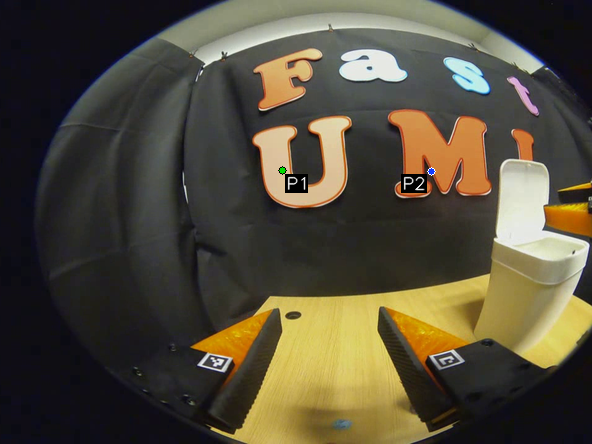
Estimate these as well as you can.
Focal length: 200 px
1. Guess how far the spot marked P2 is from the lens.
44.9 centimeters
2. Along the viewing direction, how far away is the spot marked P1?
59.3 centimeters
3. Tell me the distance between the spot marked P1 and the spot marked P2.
44.7 centimeters
